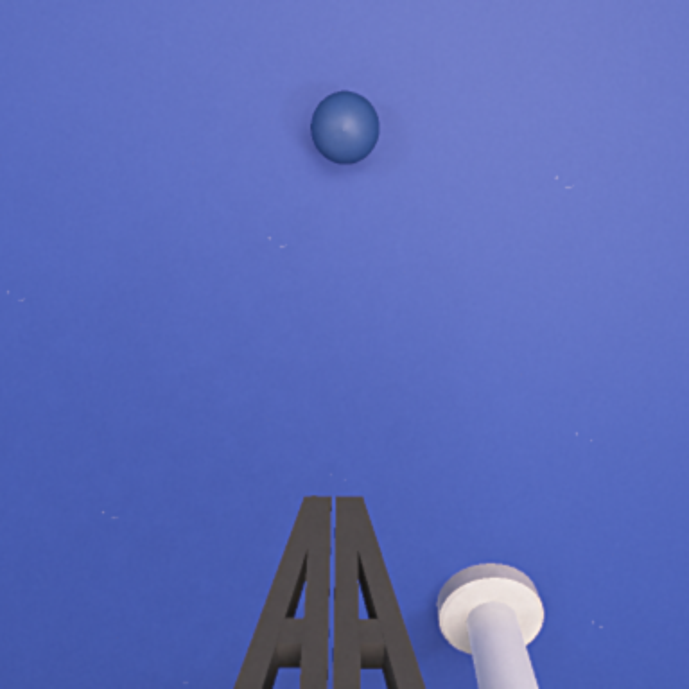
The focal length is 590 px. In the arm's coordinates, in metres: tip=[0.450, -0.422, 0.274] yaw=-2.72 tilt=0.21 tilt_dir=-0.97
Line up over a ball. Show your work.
Ball: pixel (345, 128)
Where the gripper would land: (357, 208)
Error right in the image ~ -0.008 m
Error up in the image ~ 0.052 m
Image right, in the arm's axes = (cos(yaw), sin(yaw)) = (cos(-2.72), sin(-2.72)) = (-0.912, -0.409)
Image up, in the arm's axes = (-sin(yaw), cos(yaw)) = (0.409, -0.912)
Move = error right * image right + error up * image up = -0.008 * (-0.912, -0.409) + 0.052 * (0.409, -0.912) = (0.029, -0.044) m
Goal = tip + move = (0.450, -0.422) + (0.029, -0.044) = (0.479, -0.466) m
Distance to move = sqrt(0.029**2 + (-0.044)**2) = 0.053 m
Lined up before moving (within 0.02 m)? 0.053 >= 0.02, so no
